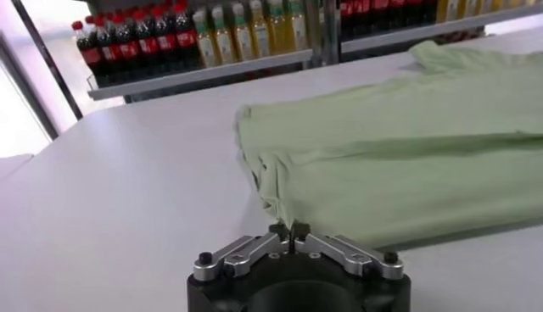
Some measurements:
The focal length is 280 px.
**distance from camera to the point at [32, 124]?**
180.5 cm

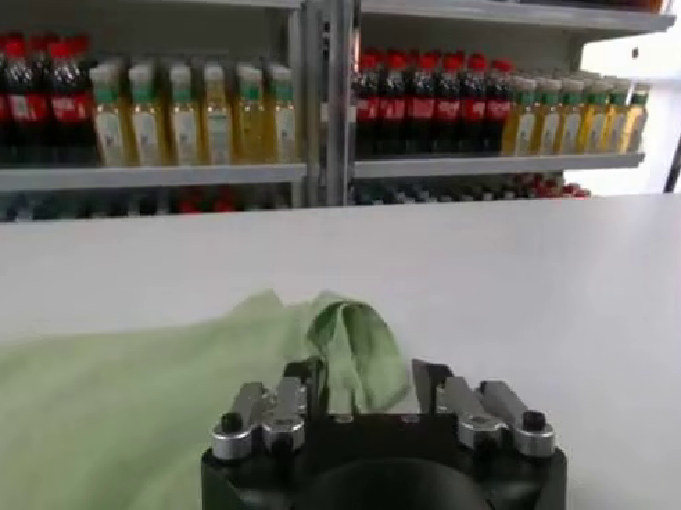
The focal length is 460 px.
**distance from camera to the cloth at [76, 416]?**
22.6 cm

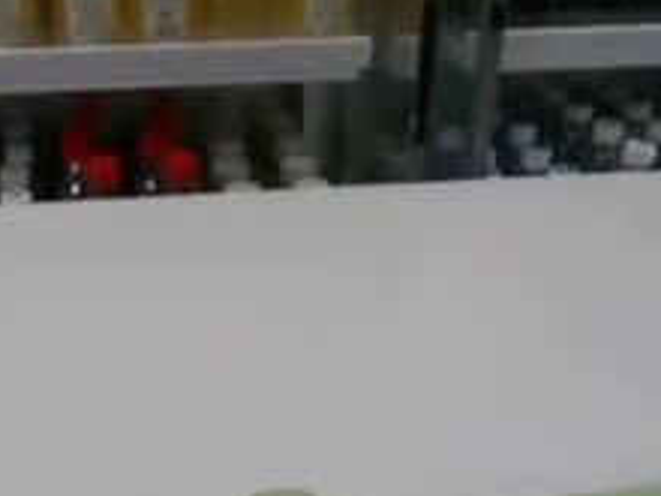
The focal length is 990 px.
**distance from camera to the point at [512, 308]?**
33.6 cm

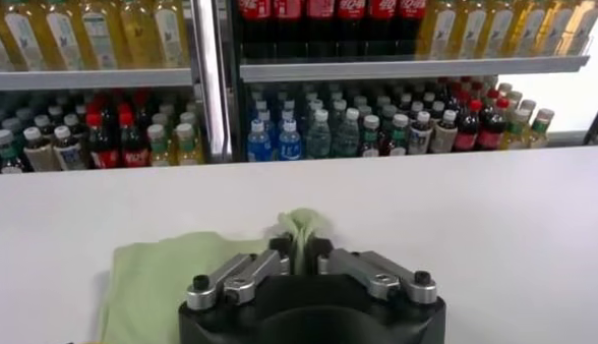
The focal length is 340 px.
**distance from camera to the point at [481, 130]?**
87.4 cm

